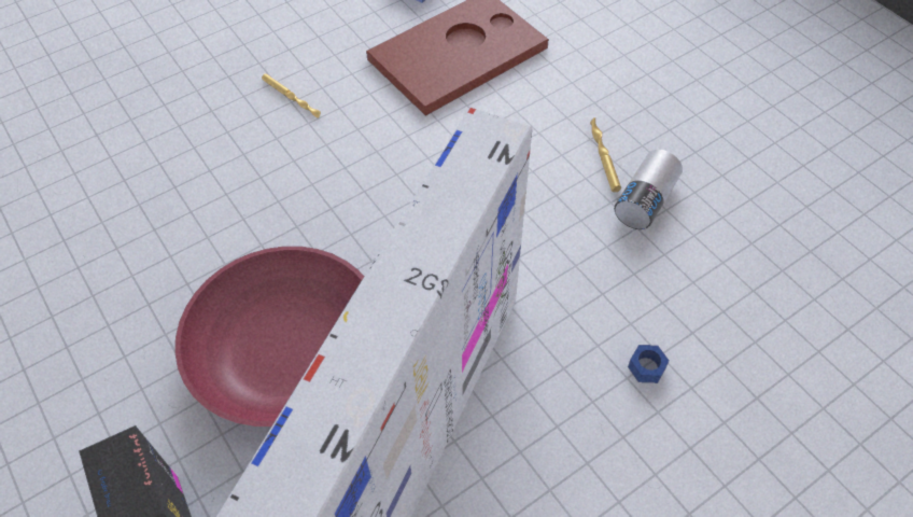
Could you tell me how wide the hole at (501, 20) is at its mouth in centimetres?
1.8 centimetres
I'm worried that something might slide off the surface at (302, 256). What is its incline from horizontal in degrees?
60°
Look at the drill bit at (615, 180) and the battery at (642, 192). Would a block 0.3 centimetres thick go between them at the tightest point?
Yep
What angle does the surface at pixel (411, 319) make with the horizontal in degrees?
0°
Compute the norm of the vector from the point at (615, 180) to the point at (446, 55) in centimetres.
16.5 centimetres
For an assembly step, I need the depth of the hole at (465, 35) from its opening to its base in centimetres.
0.6 centimetres
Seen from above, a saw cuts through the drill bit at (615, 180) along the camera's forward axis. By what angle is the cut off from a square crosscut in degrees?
81°
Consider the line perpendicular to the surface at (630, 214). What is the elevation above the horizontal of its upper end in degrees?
0°
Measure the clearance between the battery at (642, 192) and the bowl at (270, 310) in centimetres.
16.5 centimetres
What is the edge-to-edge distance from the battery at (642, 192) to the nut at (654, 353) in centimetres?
8.6 centimetres
